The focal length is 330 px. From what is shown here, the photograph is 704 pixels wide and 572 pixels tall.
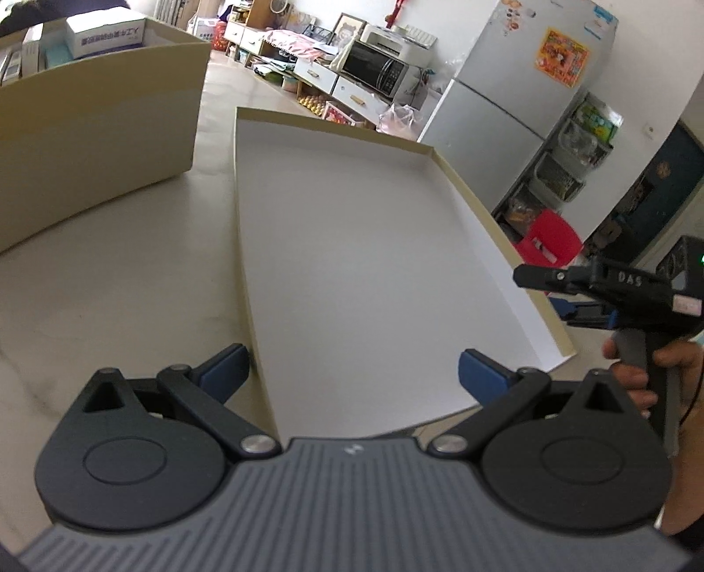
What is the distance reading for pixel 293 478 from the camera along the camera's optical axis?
5.3cm

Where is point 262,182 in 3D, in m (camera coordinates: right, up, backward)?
(-0.074, 0.073, -0.253)

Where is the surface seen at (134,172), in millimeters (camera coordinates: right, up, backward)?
(-162, 74, -194)

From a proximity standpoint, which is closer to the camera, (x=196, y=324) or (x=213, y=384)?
(x=213, y=384)

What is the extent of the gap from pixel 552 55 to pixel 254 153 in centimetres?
138.6

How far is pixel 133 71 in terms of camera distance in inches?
5.41

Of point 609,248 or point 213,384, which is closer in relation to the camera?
point 213,384

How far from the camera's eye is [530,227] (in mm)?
1474

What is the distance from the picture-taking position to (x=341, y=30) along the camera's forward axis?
2.061 meters

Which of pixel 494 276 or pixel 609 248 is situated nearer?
pixel 494 276

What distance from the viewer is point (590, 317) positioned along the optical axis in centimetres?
24.7

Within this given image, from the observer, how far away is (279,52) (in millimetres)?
2256

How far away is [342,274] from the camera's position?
0.225 meters

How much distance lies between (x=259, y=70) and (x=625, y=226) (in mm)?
3987

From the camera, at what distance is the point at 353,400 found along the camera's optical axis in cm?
16.5

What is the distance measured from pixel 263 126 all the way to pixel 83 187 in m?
0.186

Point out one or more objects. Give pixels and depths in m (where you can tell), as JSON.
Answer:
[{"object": "marble tabletop", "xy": [110, 290], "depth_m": 0.155}, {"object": "taller cardboard box", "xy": [88, 122]}, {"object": "shallow lid-like tray", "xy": [466, 194], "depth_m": 0.338}]

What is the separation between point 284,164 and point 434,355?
0.206m
